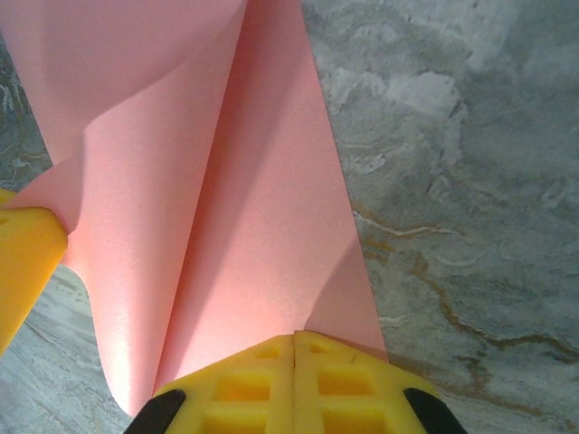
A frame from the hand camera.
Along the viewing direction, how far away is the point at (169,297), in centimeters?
roughly 10.6 centimeters
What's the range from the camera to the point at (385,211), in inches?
roughly 2.9 inches
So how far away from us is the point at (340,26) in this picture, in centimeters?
roughly 6.6 centimeters
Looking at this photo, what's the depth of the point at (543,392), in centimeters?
roughly 6.9 centimeters
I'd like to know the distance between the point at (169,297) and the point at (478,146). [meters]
roughly 0.090 meters
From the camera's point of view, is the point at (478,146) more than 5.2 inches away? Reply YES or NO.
NO
